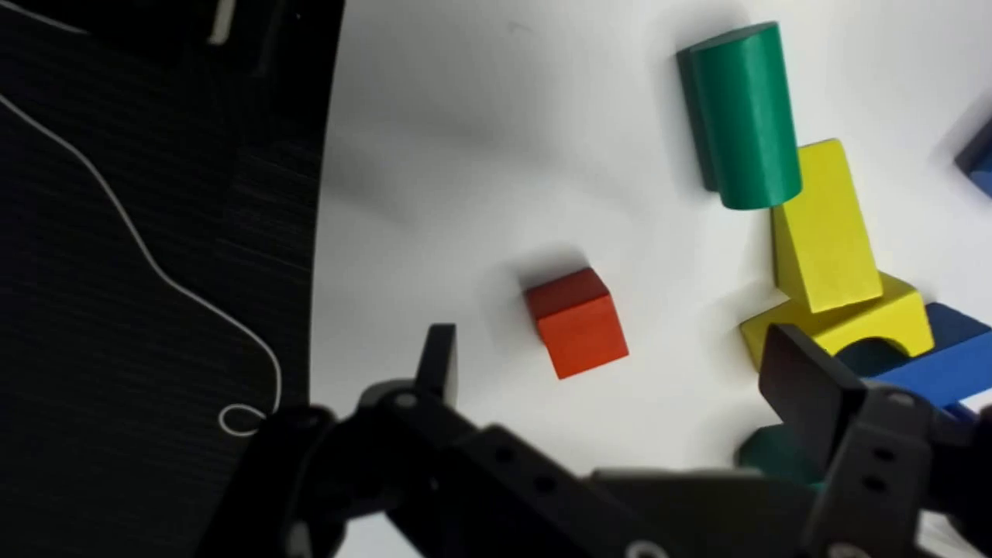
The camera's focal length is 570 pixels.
> Compared with the orange block at <573, 312>, is the blue block at <948, 373> further right or left in the photo?
1. right
2. left
1. right
> When the blue block at <948, 373> is moved to the green cylinder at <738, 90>, does it go right or left in the photo?
1. right
2. left
2. left
> To get the green cylinder onto the orange block at <573, 312>, is the required image direction down or up?
1. up
2. down
2. down
> Is the orange block at <573, 312> less than 2 cm wide from edge to edge?
1. No
2. Yes
1. No
> Moving the green cylinder toward the blue block at <948, 373>: up or down, as seen in the picture?
1. up
2. down
2. down
